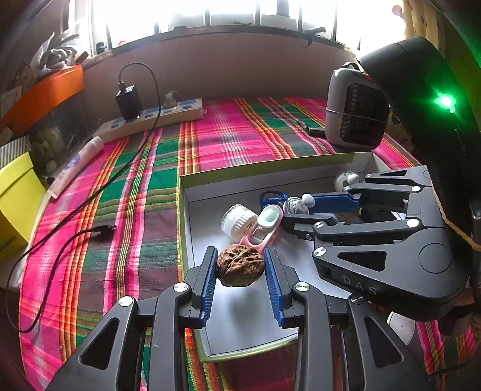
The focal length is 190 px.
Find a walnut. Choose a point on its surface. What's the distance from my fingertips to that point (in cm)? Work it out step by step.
Where the fingertips would meet: at (240, 252), depth ~ 13.1 cm
Walnut: at (240, 265), depth ~ 10.0 cm
Ahead = object depth - fingertip depth = 10.0 - 13.1 = -3.1 cm
Right of the fingertips ~ 0.0 cm
Down from the fingertips ~ -0.1 cm
Distance = sqrt(ahead**2 + right**2 + down**2) = sqrt((-3.1)**2 + 0.0**2 + (-0.1)**2) = 3.1 cm
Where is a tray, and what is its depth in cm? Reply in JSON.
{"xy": [270, 173], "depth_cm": 18.3}
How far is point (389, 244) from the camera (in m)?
0.064
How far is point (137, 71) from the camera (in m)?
0.340
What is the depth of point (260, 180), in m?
0.186
